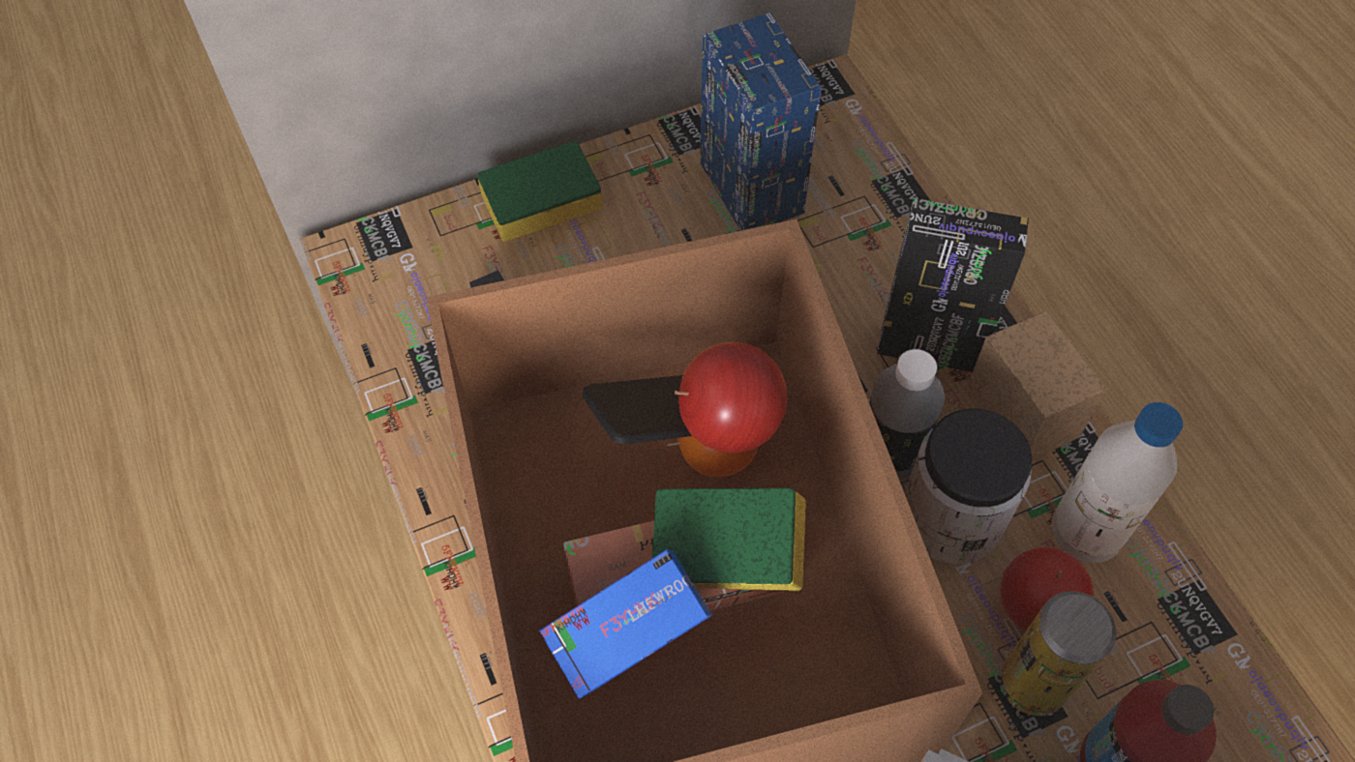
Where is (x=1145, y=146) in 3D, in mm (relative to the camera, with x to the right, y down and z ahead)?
(788, -395, 2121)

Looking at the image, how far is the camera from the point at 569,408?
43.91 inches

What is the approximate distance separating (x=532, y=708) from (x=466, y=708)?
696mm

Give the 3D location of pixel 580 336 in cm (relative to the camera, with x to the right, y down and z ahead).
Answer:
(-8.2, -3.8, 106.0)

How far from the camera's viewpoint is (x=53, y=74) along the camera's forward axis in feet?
7.248

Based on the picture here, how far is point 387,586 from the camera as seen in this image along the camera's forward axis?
171.9cm

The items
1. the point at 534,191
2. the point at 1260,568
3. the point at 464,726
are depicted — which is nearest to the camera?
the point at 534,191

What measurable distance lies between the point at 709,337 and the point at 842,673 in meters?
0.313

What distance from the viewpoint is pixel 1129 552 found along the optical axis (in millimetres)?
1047

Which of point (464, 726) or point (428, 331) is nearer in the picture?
point (428, 331)

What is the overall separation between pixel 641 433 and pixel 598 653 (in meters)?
0.180

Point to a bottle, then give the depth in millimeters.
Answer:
(907,406), 991 millimeters

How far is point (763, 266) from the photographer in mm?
1042

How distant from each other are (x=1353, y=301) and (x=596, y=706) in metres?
1.530

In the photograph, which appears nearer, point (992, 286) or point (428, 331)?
point (992, 286)

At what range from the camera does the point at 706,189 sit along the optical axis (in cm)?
124.7

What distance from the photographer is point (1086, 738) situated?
3.143 feet

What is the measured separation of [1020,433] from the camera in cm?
96.8
